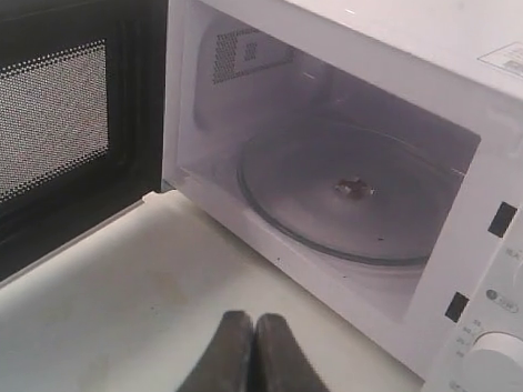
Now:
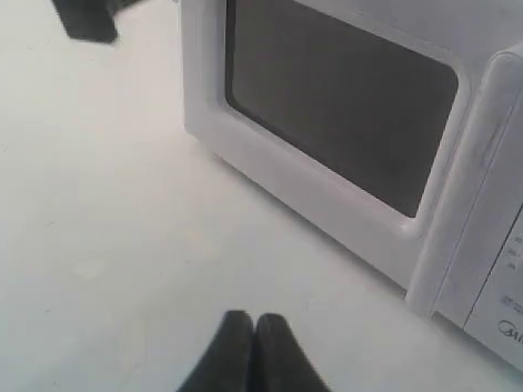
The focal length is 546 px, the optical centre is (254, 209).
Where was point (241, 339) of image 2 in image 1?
on the gripper
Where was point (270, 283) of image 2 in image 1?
hidden
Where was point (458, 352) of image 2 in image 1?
out of view
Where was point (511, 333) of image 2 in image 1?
out of view
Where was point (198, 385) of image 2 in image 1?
on the gripper
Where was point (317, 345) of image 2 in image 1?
out of view
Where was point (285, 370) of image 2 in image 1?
on the gripper
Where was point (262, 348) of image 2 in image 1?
on the gripper
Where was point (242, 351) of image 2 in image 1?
on the gripper
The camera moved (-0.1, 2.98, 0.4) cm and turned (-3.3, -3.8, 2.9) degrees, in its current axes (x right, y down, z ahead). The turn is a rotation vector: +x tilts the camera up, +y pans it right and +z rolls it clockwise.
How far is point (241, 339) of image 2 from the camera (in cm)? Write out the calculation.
Match in image 1: it moves with the camera, so can't triangulate
Depth by eye: about 10.2 cm
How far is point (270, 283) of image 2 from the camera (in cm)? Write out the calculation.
Match in image 1: hidden, so can't triangulate
Depth by eye: about 46.2 cm
